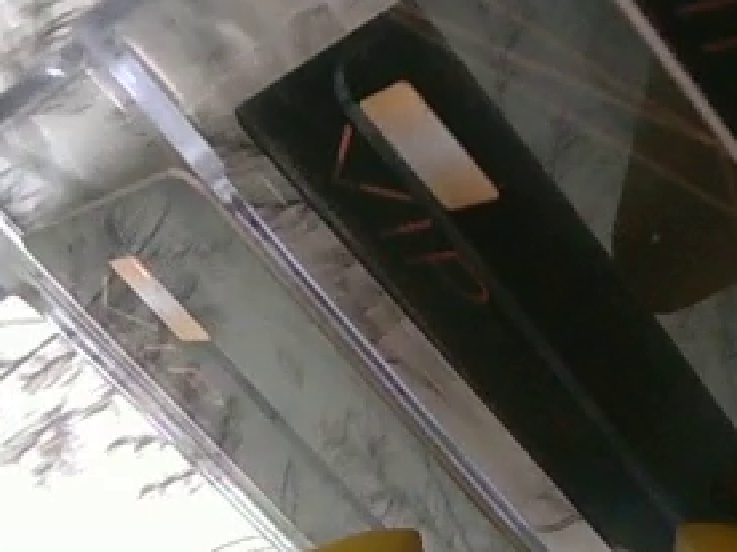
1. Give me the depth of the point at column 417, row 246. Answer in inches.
That's 3.8 inches.
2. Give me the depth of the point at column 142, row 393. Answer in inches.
That's 5.3 inches.
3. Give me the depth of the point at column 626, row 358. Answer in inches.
That's 3.5 inches.
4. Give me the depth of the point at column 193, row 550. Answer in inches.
That's 5.5 inches.
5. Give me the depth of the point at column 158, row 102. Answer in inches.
That's 4.6 inches.
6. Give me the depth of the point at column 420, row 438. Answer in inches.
That's 4.4 inches.
